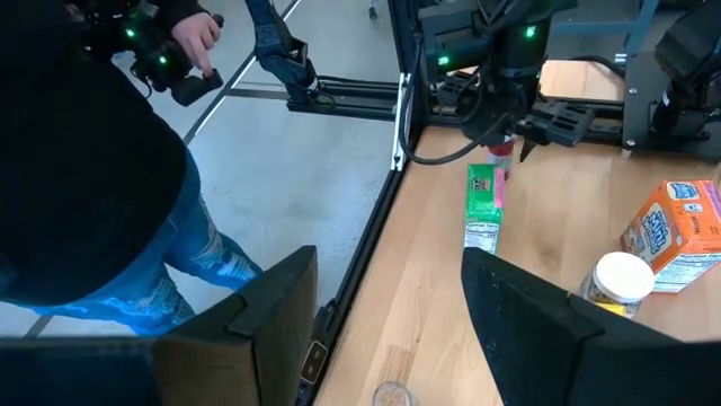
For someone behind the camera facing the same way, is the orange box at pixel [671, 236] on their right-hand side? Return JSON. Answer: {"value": "yes"}
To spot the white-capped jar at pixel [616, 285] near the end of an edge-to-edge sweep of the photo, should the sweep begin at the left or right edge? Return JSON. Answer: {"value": "left"}
